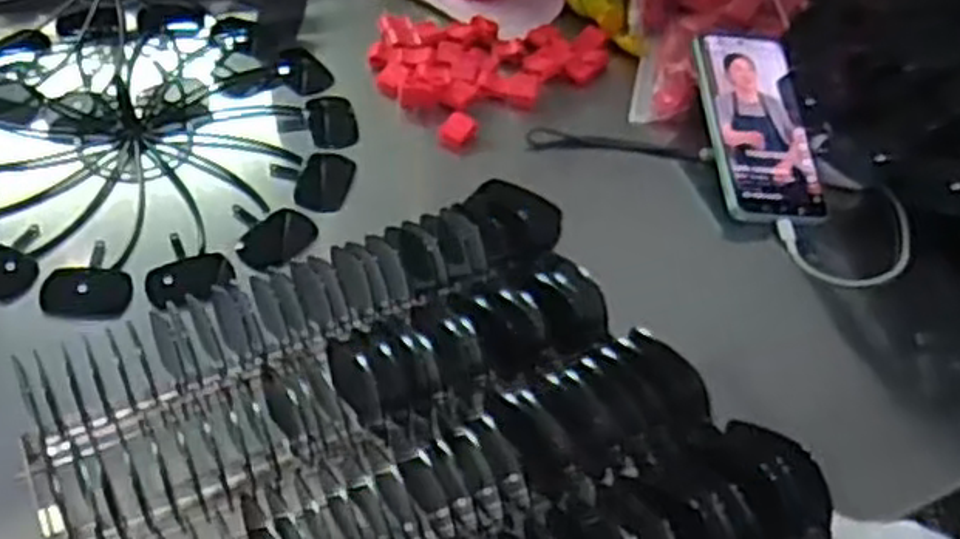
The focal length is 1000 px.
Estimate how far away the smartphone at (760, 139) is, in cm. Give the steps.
Edge pixels: (735, 34), (777, 220)
Physical size across the line of sight ≈ 14.3 cm
Apparent size = √((777 - 735)² + (220 - 34)²) = 191 px
Distance = focal length × physical size / apparent size = 1000 × 14.3 / 191 = 74.9 cm
